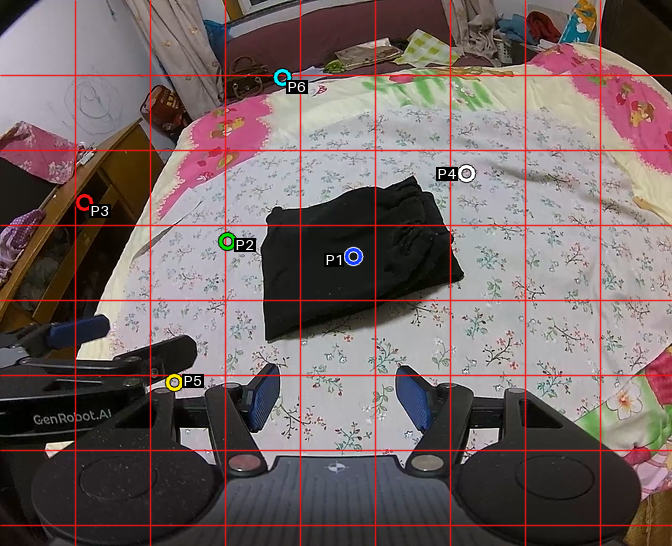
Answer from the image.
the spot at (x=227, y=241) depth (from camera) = 22.2 inches
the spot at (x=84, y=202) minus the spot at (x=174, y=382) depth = 16.7 inches
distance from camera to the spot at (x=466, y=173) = 20.7 inches
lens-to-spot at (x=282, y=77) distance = 64.0 inches
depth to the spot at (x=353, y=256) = 16.2 inches
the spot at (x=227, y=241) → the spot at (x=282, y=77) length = 66.3 inches
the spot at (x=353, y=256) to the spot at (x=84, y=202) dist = 42.7 inches
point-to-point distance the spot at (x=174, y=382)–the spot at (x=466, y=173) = 24.5 inches
